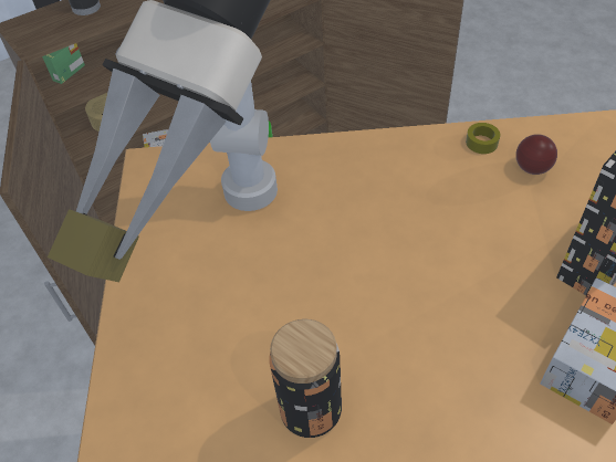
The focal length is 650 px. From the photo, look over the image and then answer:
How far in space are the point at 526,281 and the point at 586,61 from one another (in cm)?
211.0

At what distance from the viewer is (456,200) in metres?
0.888

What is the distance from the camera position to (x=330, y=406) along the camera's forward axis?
0.642 m

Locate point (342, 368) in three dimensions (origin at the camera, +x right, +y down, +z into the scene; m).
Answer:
(0.039, 0.157, 0.738)

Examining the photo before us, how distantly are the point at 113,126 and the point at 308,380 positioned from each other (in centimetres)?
27.6

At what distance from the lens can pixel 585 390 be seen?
0.664 metres

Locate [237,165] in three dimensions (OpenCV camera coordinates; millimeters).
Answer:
(-91, -85, 847)

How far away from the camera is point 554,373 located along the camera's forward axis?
67.8 centimetres

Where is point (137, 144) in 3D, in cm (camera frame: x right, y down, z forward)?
(-49.5, -25.3, 192.5)

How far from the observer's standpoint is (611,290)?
2.321 ft

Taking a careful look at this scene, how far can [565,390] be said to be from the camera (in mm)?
687

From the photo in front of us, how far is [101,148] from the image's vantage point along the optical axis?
481 mm

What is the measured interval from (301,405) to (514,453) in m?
0.235

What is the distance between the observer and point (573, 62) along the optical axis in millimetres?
2569

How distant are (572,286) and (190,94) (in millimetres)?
549

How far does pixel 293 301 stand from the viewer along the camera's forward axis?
0.799 metres
